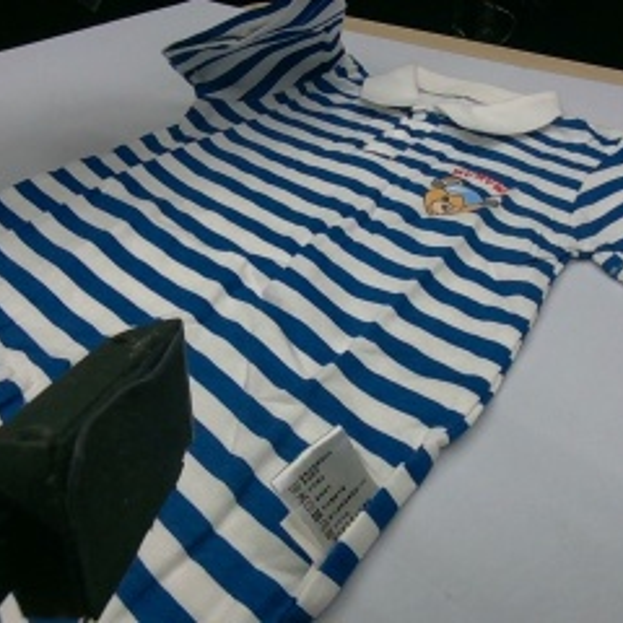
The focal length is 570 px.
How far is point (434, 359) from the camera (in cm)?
20.8
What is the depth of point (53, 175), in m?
0.32
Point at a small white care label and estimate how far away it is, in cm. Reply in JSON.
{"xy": [330, 494], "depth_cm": 15.4}
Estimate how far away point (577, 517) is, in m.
0.16
